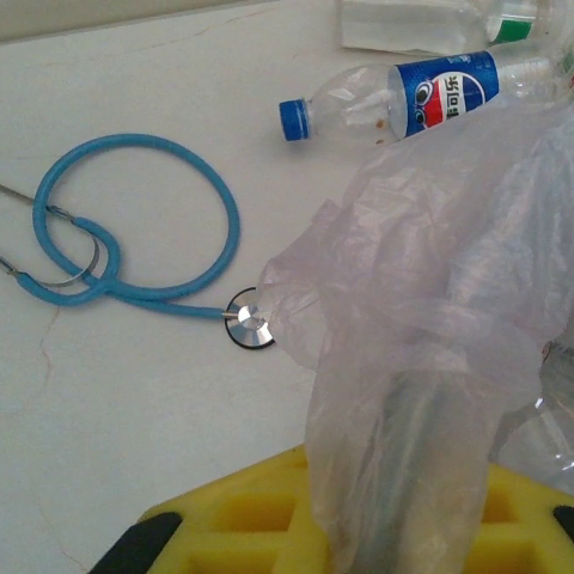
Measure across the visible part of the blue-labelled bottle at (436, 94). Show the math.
Physical size ≈ 23.3 cm
Edges: (281, 120), (559, 74)
Apparent size = √((559 − 281)² + (120 − 74)²) = 282 px
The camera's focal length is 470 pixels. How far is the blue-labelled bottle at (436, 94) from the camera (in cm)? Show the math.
Depth = focal length × physical size / apparent size = 470 × 23.3 / 282 = 38.8 cm
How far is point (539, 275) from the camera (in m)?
0.09
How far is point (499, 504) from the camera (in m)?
0.07
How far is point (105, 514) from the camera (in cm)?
30.3
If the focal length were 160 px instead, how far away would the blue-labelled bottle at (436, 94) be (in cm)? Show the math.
Depth = focal length × physical size / apparent size = 160 × 23.3 / 282 = 13.2 cm
